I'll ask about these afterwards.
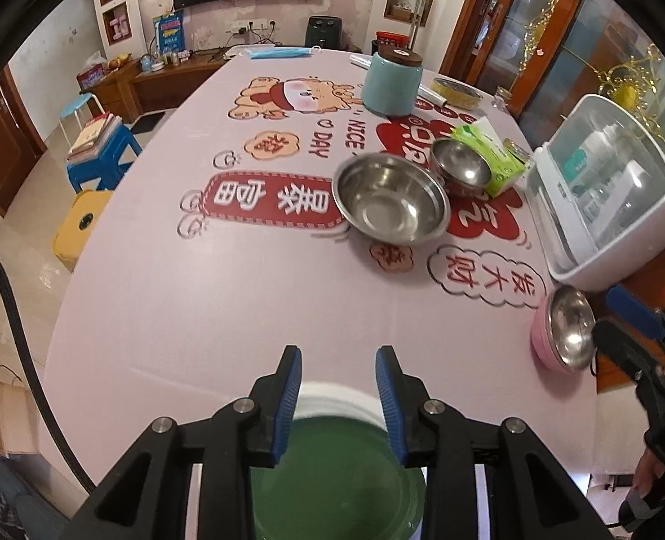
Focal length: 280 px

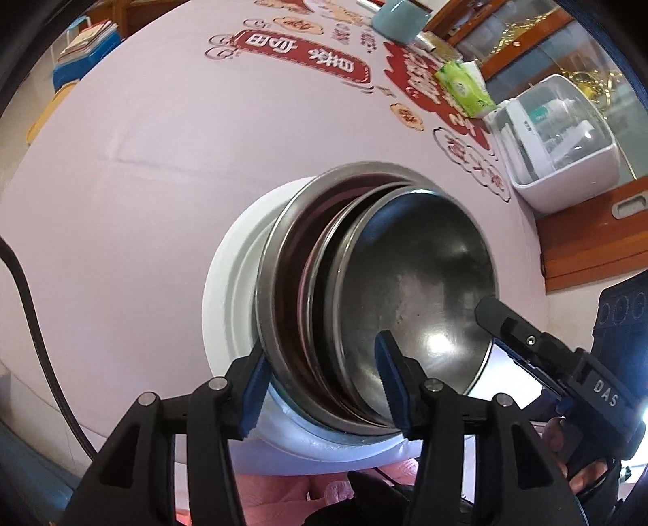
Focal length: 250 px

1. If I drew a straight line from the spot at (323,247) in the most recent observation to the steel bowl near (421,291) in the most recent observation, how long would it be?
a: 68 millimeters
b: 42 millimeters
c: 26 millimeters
a
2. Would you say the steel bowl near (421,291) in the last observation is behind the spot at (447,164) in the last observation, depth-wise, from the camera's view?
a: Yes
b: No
b
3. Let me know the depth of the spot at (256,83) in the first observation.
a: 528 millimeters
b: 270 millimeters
a
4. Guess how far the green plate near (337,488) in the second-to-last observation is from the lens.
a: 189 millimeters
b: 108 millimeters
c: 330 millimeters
a
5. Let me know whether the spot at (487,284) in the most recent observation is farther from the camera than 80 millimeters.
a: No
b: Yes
b
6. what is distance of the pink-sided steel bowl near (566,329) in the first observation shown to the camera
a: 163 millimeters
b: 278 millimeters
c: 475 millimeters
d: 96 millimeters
b
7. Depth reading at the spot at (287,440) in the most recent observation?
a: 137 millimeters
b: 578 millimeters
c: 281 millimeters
a
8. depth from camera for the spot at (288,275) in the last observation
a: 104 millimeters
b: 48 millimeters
a
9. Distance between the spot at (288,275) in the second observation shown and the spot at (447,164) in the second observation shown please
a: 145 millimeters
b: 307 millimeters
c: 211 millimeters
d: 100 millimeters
b
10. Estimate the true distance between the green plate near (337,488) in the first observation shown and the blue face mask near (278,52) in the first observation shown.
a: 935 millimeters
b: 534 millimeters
a
